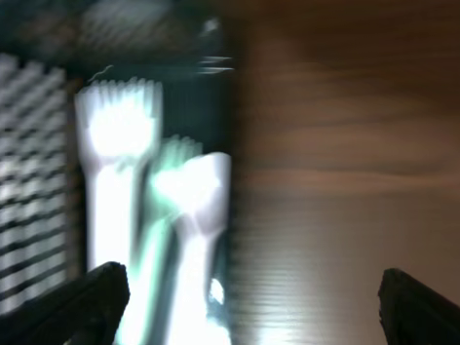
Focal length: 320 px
What's the distance from my viewpoint to the forks @ 153,195?
8.6 inches
right of the claw: the forks @ 153,195? (yes/no)
no
